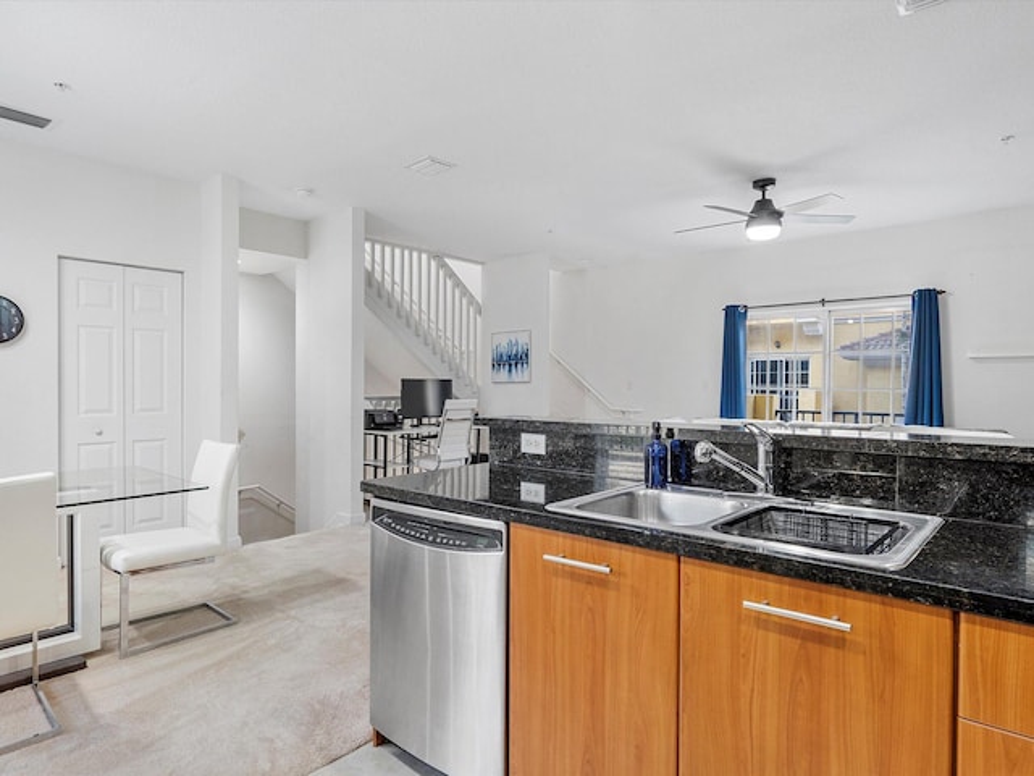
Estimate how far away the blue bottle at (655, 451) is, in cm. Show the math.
Endpoints: (656, 421), (656, 489)
Actual span ~ 21.1 cm
Span in the image = 489 - 421 = 68 px
Focal length ~ 590 px
Depth = focal length * actual span / span in the image = 590 * 21.1 / 68 = 183.1 cm
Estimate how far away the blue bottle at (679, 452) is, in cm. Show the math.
Endpoints: (673, 428), (677, 484)
Actual span ~ 17.9 cm
Span in the image = sqrt((677 - 673)**2 + (484 - 428)**2) = 56 px
Depth = focal length * actual span / span in the image = 590 * 17.9 / 56 = 188.6 cm
